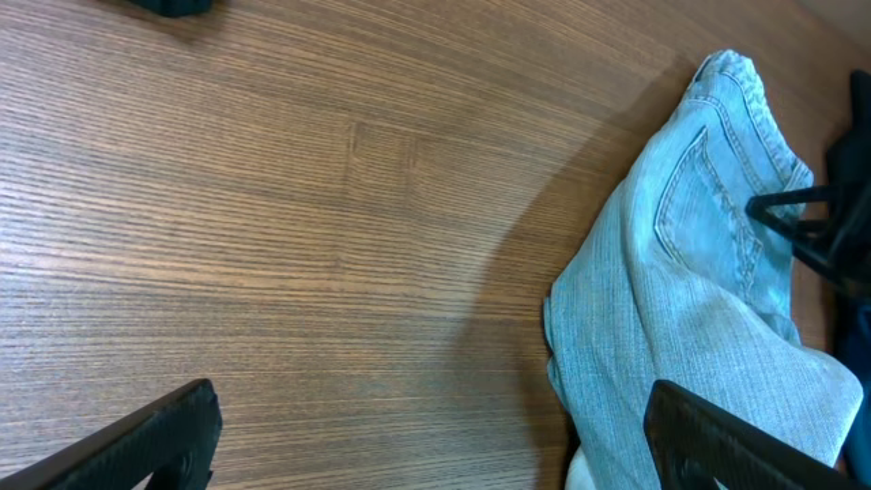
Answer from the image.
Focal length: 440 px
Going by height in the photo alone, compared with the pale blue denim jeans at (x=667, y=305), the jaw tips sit lower.
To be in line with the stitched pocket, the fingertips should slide 20 centimetres to the right.
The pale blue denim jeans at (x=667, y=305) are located 19 centimetres from the end effector's fingertips.
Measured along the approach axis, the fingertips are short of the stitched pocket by 23 centimetres.
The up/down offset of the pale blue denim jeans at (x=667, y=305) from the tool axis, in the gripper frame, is 6 centimetres down.
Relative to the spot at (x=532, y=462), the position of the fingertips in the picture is higher.
